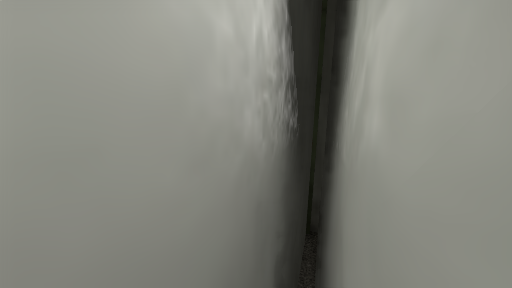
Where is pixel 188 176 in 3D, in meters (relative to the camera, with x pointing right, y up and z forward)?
(-0.061, -0.029, 0.174)

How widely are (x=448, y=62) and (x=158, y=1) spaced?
0.161m

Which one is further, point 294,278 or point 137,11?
point 294,278

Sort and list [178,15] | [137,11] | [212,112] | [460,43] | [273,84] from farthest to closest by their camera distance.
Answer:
[273,84] > [212,112] > [178,15] > [137,11] > [460,43]

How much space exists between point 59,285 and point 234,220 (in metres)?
0.205

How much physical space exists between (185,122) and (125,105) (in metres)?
0.054

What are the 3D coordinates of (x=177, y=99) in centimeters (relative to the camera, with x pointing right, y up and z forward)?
(-6.2, 3.5, 15.4)

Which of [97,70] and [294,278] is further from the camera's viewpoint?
[294,278]

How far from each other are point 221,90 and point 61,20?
5.56 inches

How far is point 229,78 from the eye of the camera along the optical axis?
0.233 m

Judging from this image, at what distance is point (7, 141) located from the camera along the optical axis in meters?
0.072

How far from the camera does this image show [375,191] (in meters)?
0.139

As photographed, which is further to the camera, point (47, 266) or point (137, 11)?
point (137, 11)

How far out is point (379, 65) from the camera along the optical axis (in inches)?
6.12

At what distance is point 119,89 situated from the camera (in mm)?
110

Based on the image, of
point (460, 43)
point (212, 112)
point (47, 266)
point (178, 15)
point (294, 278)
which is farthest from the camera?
point (294, 278)

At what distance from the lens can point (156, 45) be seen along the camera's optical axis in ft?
0.432

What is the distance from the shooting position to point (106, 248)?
110 millimetres

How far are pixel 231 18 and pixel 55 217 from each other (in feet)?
0.774

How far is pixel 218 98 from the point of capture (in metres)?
0.213

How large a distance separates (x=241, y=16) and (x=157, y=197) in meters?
0.238

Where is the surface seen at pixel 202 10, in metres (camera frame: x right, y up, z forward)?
(-0.048, 0.121, 0.175)

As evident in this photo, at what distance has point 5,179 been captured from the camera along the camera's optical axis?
0.239ft
